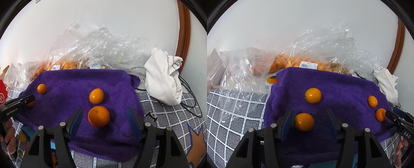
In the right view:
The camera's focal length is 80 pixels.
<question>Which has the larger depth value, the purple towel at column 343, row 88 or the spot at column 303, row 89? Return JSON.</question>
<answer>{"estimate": "purple towel at column 343, row 88"}</answer>
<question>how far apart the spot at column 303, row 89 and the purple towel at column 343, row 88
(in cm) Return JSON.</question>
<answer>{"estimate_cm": 12.4}</answer>
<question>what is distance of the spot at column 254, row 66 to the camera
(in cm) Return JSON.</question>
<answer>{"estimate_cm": 16.9}</answer>
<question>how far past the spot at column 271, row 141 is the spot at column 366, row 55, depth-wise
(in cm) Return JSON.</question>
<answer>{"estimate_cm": 21.8}</answer>
